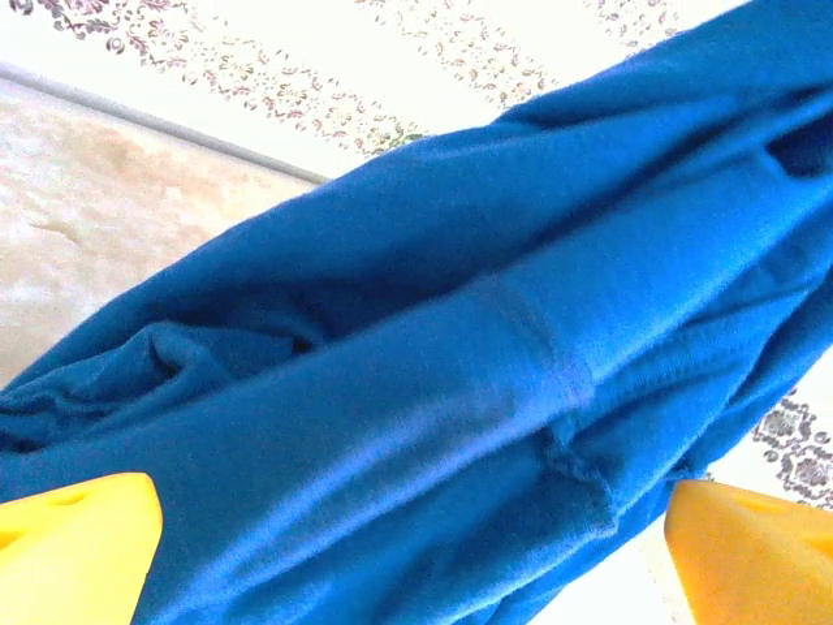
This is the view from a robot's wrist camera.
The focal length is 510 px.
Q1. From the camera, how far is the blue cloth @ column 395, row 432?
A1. 0.116 metres

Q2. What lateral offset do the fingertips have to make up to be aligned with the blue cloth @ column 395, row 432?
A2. 0.004 metres left

